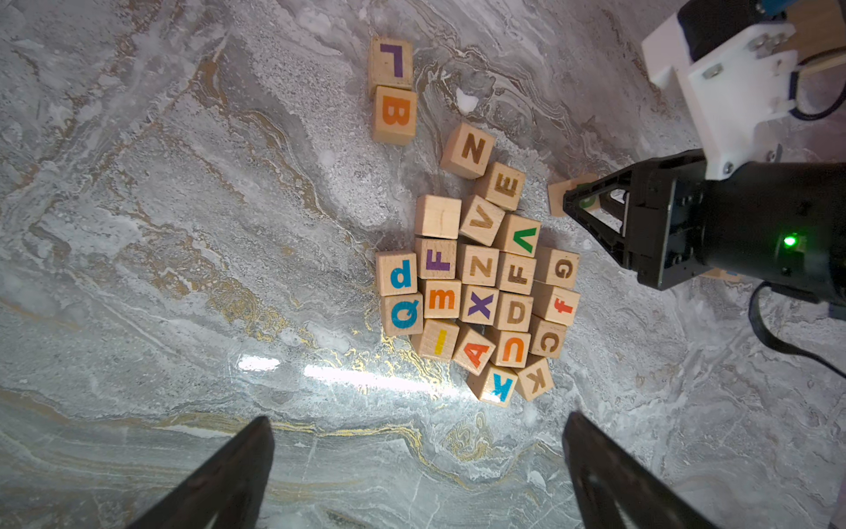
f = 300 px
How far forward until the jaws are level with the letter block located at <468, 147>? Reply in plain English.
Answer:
The gripper's remaining advance to be level with the letter block located at <468, 147> is 0.178 meters.
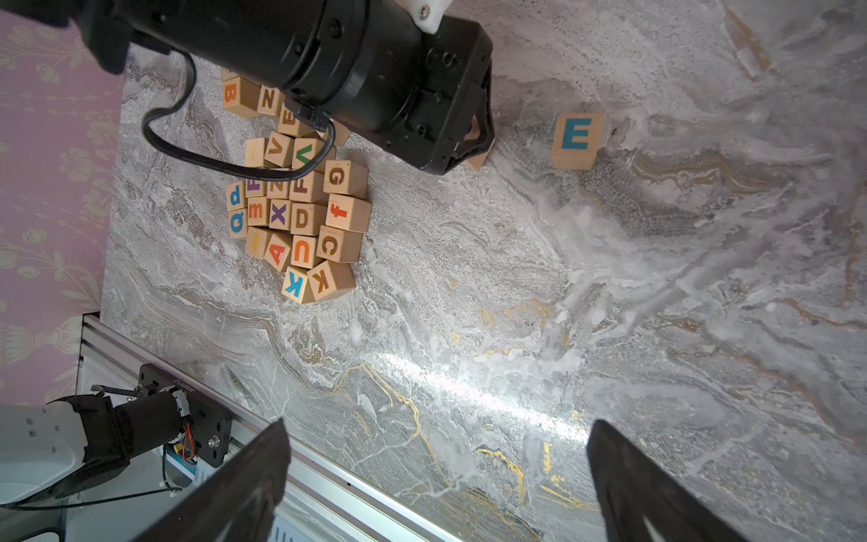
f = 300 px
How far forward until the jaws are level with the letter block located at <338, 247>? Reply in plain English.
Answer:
The gripper's remaining advance to be level with the letter block located at <338, 247> is 0.204 meters.
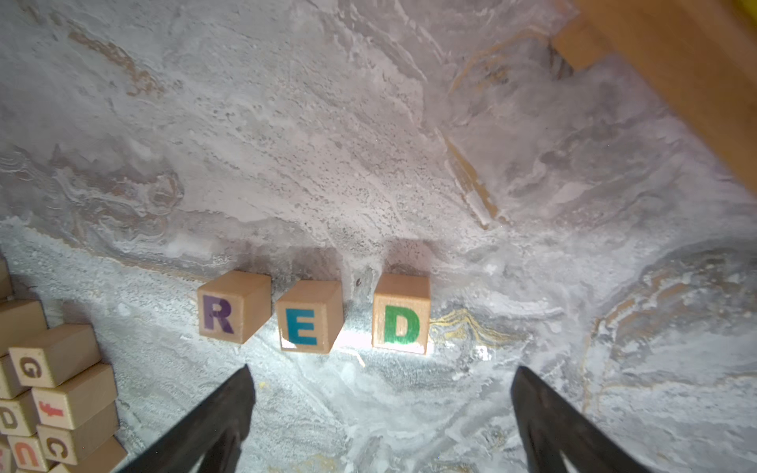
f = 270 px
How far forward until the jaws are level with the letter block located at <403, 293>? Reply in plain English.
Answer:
The gripper's remaining advance to be level with the letter block located at <403, 293> is 0.049 meters.
